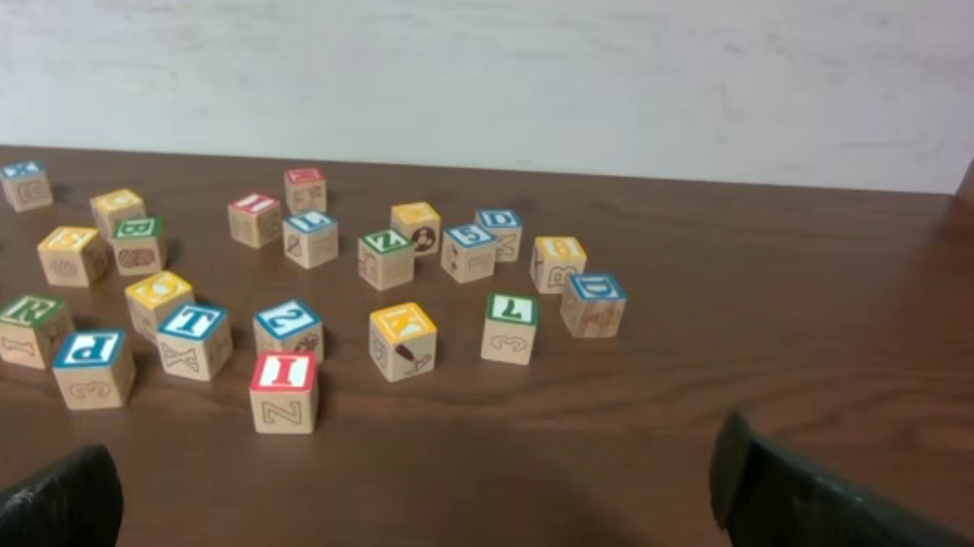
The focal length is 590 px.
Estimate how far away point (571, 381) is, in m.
0.35
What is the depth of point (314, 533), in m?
0.26
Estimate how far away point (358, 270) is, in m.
0.43
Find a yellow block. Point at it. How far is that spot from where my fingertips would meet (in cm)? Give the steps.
Where the fingertips would meet: pixel (407, 495), depth: about 9.5 cm
Yellow block: pixel (400, 319), depth: about 33.9 cm
Forward = object depth - fingertip depth = 33.9 - 9.5 = 24.4 cm
Right of the fingertips: about -0.4 cm
Down from the fingertips: about -1.1 cm
Distance = sqrt(forward^2 + right^2 + down^2) = sqrt(24.4^2 + (-0.4)^2 + (-1.1)^2) = 24.4 cm
